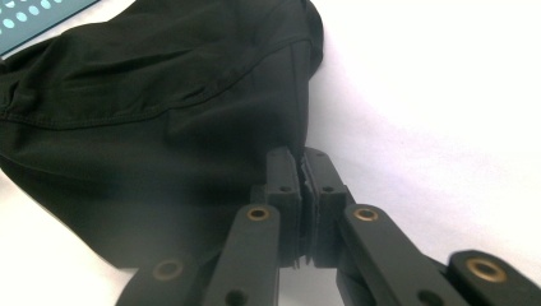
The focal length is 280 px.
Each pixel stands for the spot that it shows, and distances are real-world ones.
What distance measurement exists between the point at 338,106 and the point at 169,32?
14.3cm

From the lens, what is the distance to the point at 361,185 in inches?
5.42

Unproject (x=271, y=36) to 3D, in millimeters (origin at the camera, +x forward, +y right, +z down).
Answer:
(184, 1, -77)

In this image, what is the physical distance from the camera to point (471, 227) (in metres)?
0.116

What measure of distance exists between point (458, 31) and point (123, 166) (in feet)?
0.773

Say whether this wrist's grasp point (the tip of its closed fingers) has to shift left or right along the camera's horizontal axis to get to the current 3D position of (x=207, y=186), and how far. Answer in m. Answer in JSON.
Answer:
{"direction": "left", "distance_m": 0.039}

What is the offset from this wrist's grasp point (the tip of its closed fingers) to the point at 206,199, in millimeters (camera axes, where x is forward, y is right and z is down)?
(21, -40, 16)

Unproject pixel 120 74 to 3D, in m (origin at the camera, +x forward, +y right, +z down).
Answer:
(0.203, -0.110, -0.057)

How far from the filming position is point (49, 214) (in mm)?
165

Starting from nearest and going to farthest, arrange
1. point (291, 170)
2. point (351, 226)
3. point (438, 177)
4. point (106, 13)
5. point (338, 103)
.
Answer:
point (351, 226) → point (291, 170) → point (438, 177) → point (338, 103) → point (106, 13)

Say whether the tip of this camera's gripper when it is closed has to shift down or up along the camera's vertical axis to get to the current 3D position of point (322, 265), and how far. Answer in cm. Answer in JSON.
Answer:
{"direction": "down", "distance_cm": 2.6}

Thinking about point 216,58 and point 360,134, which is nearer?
point 360,134

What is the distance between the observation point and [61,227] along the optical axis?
156 mm

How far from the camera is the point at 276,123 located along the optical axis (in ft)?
0.466

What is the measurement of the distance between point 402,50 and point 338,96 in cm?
6.1

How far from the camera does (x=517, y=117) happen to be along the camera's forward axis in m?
0.142

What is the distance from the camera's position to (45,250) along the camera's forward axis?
0.495 ft

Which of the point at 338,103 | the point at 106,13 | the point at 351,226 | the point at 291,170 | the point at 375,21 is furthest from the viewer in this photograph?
the point at 106,13

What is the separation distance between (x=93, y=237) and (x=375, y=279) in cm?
14.0

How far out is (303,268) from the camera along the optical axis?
0.120m

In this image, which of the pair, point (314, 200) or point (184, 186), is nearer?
point (314, 200)

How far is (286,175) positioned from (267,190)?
0.43 inches

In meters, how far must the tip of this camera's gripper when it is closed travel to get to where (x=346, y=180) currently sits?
0.042

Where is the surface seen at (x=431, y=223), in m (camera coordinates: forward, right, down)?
(0.121, 0.071, 0.031)

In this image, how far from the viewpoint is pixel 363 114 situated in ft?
0.539

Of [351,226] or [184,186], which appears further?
[184,186]

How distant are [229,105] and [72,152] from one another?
10.2 centimetres
